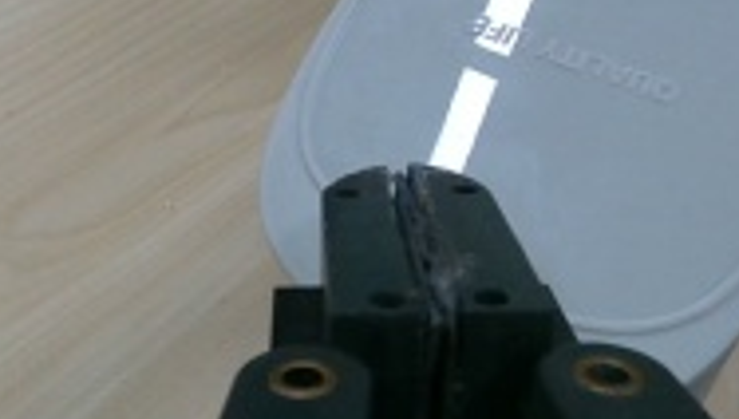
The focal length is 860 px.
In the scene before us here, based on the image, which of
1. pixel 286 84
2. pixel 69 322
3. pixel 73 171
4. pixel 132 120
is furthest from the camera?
pixel 286 84

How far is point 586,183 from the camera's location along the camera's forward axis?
125mm

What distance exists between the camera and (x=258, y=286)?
0.264 metres

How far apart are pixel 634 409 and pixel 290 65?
0.299 m

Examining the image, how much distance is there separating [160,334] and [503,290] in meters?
0.183

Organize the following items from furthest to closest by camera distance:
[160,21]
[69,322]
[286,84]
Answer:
1. [160,21]
2. [286,84]
3. [69,322]

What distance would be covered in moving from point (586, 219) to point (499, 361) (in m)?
0.047

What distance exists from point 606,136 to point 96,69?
0.259m

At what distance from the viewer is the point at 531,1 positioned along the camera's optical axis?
5.91 inches

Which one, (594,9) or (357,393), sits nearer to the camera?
(357,393)

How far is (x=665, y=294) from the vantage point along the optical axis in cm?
11.1

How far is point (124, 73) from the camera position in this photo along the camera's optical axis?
0.339 meters

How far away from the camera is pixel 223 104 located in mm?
329

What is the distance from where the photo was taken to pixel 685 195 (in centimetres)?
11.9

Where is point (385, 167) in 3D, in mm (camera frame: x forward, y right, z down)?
(125, 2, -6)

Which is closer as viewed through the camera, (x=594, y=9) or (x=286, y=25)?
(x=594, y=9)

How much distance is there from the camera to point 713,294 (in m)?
0.109

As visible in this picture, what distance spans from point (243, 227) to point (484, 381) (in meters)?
0.208

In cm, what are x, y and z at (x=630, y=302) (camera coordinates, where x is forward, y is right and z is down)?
(11.1, 3.3, 1.2)

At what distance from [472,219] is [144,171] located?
219 mm

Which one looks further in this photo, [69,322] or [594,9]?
[69,322]

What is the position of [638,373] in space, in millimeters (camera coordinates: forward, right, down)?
(73, 22, 14)

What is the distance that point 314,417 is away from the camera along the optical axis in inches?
2.63
